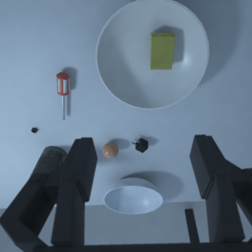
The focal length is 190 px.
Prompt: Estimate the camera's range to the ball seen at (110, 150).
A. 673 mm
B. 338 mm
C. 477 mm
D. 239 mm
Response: C

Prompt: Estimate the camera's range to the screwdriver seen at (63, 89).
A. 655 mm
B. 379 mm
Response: B

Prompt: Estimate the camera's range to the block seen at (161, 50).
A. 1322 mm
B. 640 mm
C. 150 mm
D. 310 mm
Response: D

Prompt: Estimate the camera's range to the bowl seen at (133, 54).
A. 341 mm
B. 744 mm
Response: A

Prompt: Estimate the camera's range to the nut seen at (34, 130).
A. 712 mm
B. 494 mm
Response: B

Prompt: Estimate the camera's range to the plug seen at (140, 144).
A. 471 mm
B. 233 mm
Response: A

